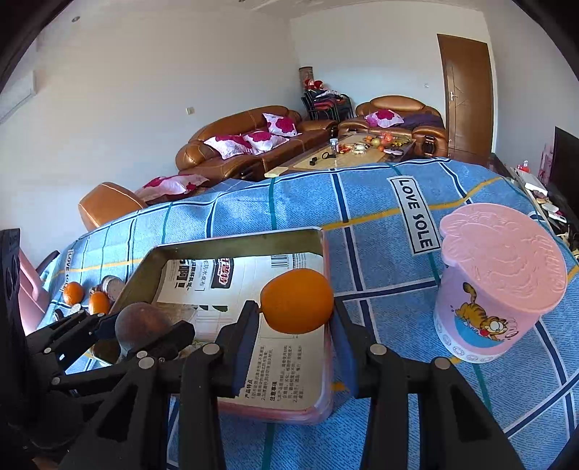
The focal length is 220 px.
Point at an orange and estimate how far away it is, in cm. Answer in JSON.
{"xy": [296, 299], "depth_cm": 10.2}
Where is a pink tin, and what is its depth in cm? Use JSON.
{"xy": [477, 284], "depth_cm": 8.2}
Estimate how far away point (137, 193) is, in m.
1.18
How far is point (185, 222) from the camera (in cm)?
26.5
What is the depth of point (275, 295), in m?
0.11
